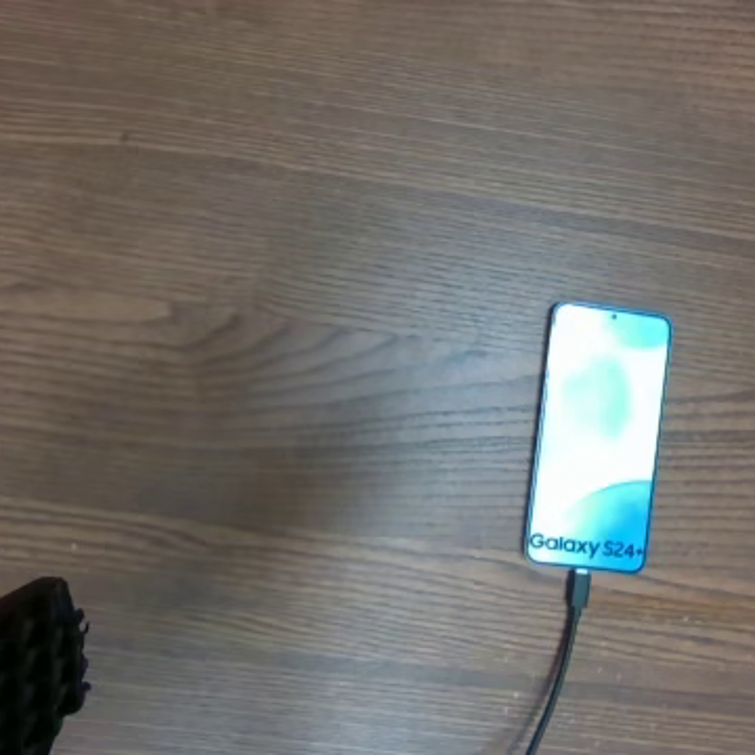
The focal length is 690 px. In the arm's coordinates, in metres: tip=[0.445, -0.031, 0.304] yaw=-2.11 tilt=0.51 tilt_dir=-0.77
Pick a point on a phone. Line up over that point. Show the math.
Phone: at (605, 380)
Spot straight below the gripper: (339, 458)
Gap right in the image ~ 0.158 m
Gap up in the image ~ 0.047 m
Image right, in the arm's axes = (cos(yaw), sin(yaw)) = (cos(-2.11), sin(-2.11)) = (-0.513, -0.858)
Image up, in the arm's axes = (-sin(yaw), cos(yaw)) = (0.858, -0.513)
Move = gap right * image right + gap up * image up = 0.158 * (-0.513, -0.858) + 0.047 * (0.858, -0.513) = (-0.041, -0.160) m
Goal = tip + move = (0.445, -0.031) + (-0.041, -0.160) = (0.404, -0.191) m
Distance to move = sqrt((-0.041)**2 + (-0.160)**2) = 0.165 m
Lined up before moving (within 0.02 m)? 0.165 >= 0.02, so no
